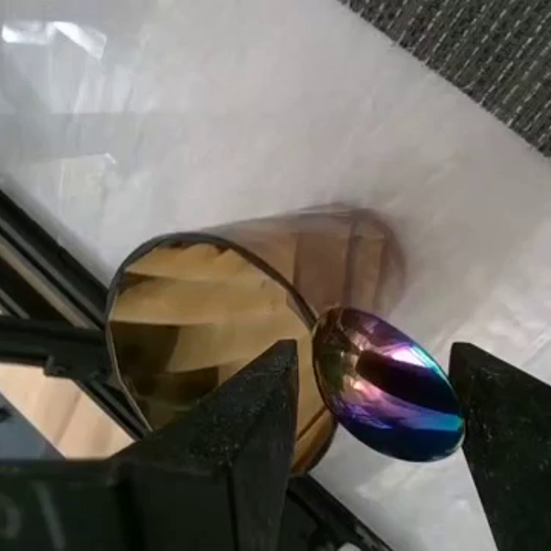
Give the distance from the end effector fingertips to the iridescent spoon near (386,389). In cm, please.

0.7 cm

